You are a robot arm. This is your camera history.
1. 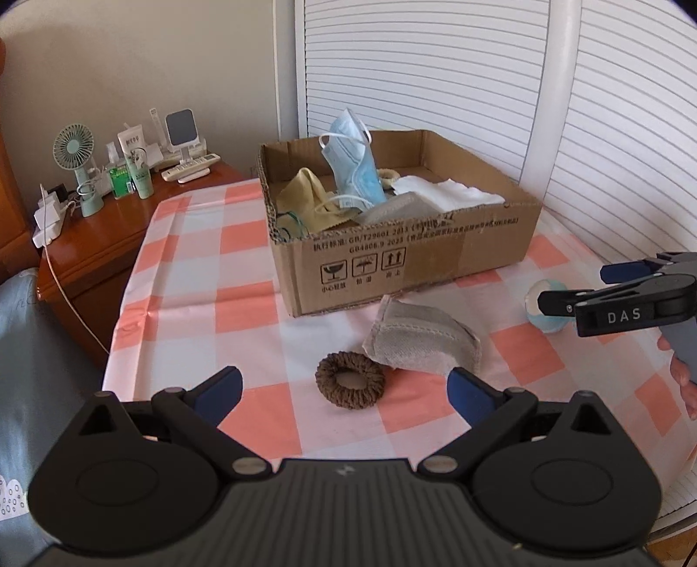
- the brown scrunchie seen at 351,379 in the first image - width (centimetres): 4.6
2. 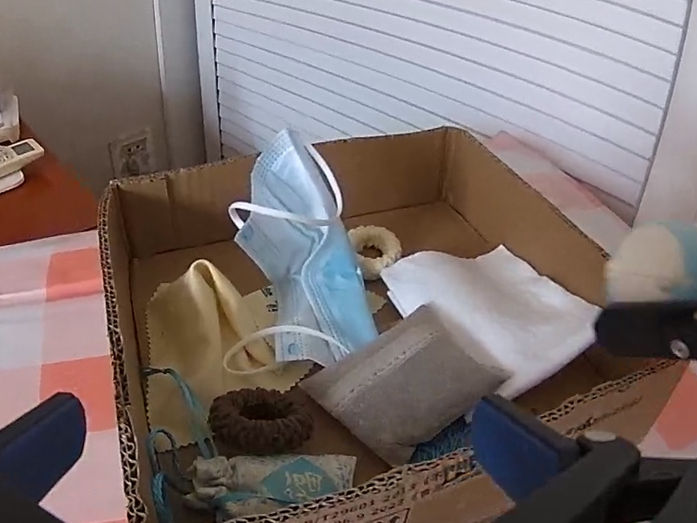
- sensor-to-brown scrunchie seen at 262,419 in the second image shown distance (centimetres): 27.7
